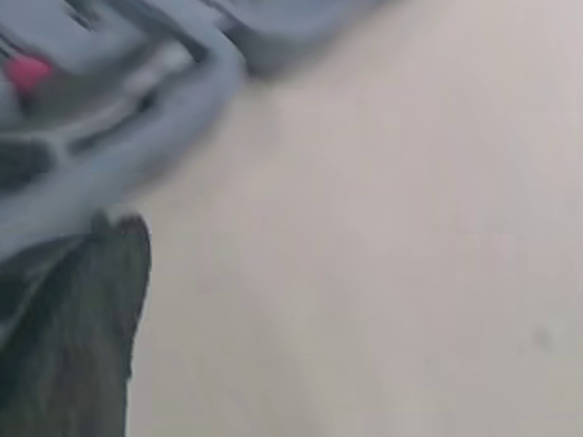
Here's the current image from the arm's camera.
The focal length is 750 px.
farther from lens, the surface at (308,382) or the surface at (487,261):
the surface at (487,261)
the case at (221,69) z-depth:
22 centimeters
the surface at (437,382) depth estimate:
20 centimeters
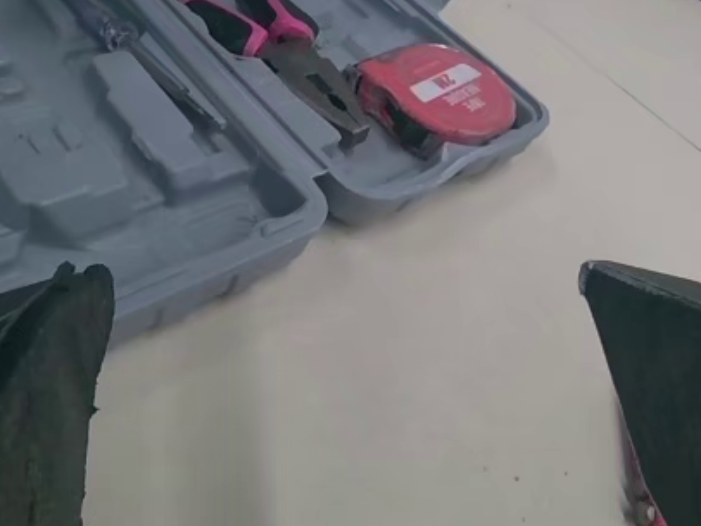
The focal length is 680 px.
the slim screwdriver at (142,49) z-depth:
25 centimeters
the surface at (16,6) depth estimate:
26 centimeters
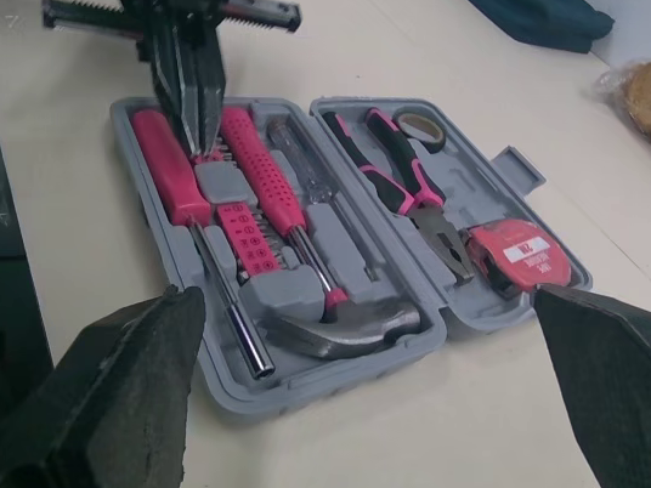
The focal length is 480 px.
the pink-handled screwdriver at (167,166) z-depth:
26 centimeters
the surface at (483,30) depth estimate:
66 centimeters
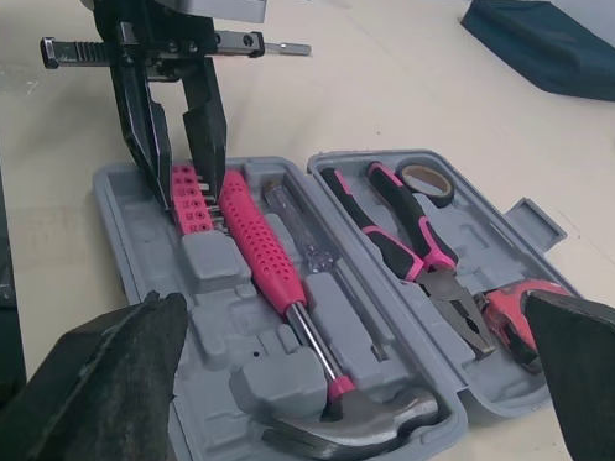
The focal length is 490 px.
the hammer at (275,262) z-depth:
25 centimeters
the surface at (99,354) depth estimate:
7 centimeters
